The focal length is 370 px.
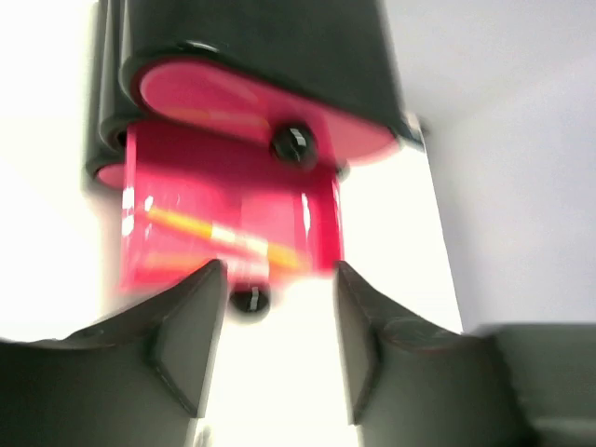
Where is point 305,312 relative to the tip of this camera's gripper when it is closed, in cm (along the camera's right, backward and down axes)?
(2.1, -23.3, 7.3)

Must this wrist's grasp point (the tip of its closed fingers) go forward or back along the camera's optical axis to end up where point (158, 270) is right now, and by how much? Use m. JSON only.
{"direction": "forward", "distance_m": 0.065}

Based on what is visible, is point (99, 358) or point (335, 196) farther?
point (335, 196)

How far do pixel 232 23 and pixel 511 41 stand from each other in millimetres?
444

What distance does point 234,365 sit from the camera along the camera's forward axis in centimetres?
32.1

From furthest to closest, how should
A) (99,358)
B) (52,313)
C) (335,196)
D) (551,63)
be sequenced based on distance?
(551,63) → (335,196) → (52,313) → (99,358)

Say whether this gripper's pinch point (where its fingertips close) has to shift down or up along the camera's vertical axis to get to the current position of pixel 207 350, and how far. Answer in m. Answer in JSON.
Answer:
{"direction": "down", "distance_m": 0.024}

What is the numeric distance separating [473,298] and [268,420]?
403mm

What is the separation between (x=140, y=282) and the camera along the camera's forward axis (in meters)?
0.210

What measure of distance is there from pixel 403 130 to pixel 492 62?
1.215ft

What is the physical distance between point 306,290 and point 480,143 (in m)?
0.421

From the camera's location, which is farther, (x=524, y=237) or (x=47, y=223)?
(x=524, y=237)

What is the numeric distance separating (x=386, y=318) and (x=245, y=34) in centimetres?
15.6

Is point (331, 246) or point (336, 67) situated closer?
point (336, 67)

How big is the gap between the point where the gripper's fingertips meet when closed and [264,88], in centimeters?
9.7

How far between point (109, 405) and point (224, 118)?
0.176 meters

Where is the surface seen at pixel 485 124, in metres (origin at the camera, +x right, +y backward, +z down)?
(0.324, -0.603, -0.171)

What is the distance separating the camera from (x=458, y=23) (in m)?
0.429

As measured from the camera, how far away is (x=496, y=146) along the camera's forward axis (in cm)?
58.4

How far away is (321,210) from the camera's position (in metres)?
0.319

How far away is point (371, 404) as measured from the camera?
0.076 m

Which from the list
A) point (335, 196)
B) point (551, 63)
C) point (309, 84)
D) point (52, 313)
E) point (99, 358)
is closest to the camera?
point (99, 358)

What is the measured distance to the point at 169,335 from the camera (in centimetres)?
8.4

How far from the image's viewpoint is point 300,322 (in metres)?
0.375

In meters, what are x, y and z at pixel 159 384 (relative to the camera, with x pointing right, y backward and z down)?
(-0.028, -0.078, 0.034)

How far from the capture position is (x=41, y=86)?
29.2 cm

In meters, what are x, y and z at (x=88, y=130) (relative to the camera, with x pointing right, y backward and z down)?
(-0.161, -0.289, -0.077)
